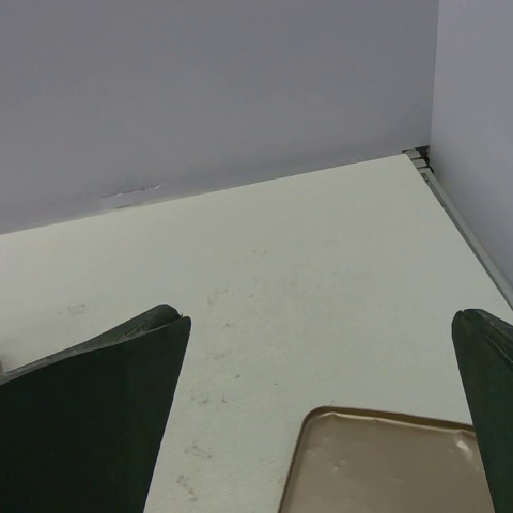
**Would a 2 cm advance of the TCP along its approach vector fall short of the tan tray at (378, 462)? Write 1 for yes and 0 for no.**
1

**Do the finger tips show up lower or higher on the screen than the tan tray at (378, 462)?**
higher

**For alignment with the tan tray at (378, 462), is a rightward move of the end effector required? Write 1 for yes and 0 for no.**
1

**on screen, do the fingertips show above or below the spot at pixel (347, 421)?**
above

